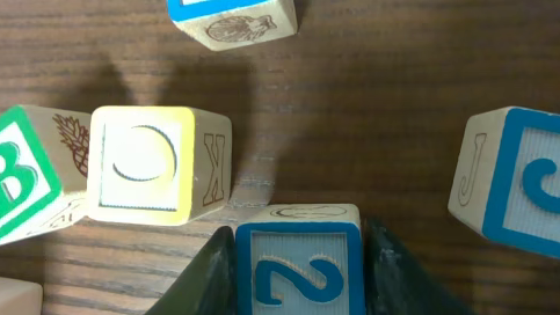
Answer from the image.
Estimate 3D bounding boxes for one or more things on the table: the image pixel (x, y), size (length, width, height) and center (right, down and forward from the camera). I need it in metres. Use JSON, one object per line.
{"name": "wooden toy block", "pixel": [168, 166], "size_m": [0.029, 0.028, 0.034], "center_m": [-0.031, 0.002, 0.109]}

